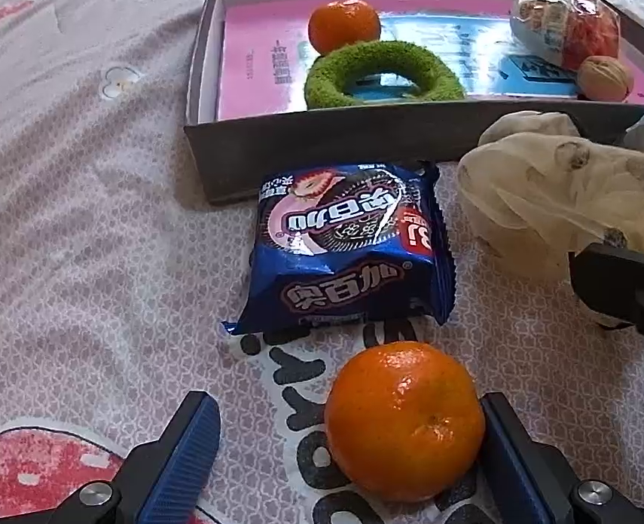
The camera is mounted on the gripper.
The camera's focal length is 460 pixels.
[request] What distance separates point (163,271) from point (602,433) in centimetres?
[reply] 14.9
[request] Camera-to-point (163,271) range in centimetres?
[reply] 15.7
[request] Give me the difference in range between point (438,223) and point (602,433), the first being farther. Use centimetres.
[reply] 3.3
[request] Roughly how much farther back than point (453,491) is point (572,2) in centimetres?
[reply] 11.6
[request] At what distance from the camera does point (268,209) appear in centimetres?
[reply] 14.9
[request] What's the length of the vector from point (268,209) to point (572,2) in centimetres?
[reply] 22.4
